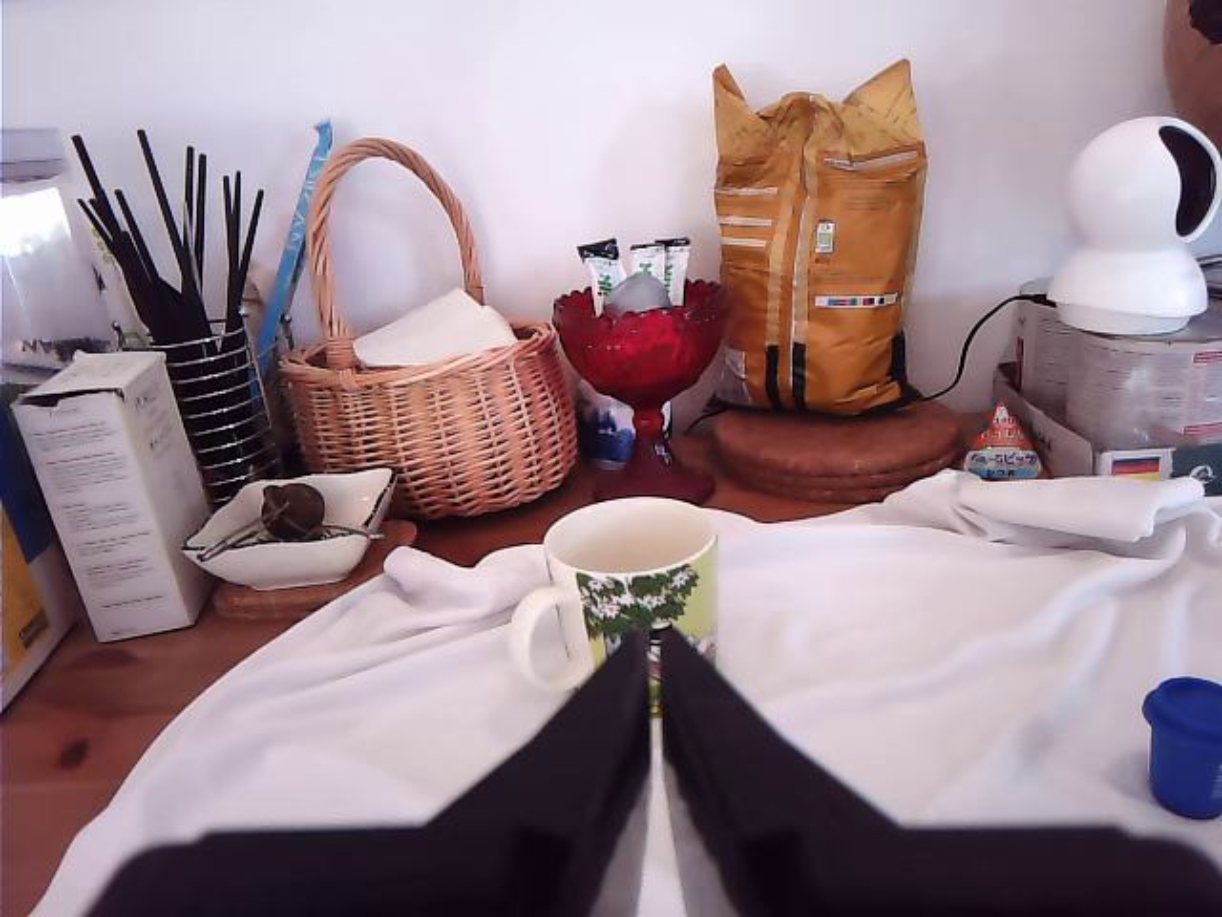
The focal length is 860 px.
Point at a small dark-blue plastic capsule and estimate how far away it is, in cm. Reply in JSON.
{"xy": [1186, 746], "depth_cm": 31.6}
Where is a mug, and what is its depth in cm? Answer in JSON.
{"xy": [621, 589], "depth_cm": 35.2}
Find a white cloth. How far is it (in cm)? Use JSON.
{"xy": [917, 631], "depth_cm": 46.1}
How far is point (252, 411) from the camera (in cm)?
66.6
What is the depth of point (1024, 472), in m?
0.631
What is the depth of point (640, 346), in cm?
62.1
